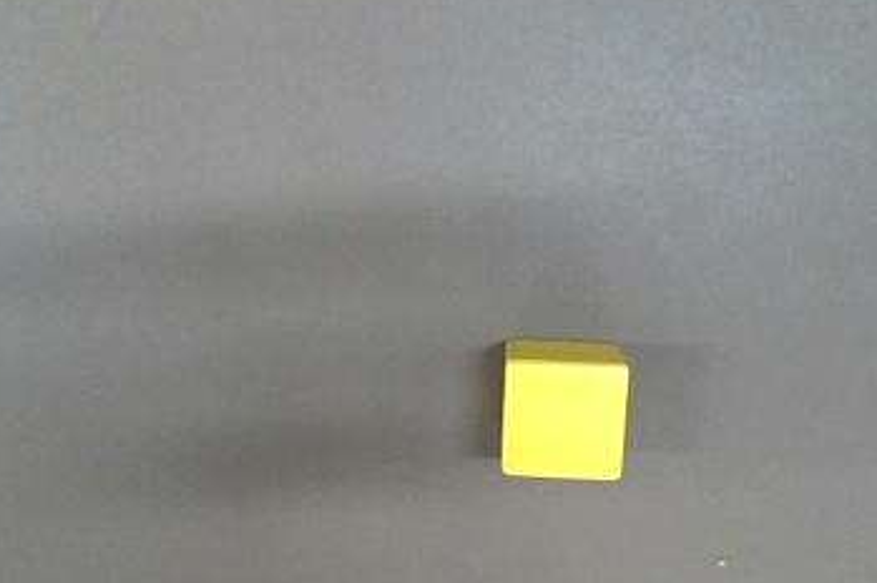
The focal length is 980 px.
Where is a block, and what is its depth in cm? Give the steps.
Position in the image: (564, 410)
Opposite edges: (565, 340), (565, 478)
Apparent span = 478 - 340 = 138 px
True span ~ 5.9 cm
Depth = focal length * true span / apparent span = 980 * 5.9 / 138 = 41.9 cm
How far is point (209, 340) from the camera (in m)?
0.449
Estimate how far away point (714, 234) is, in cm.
42.5
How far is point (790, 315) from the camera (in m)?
0.431
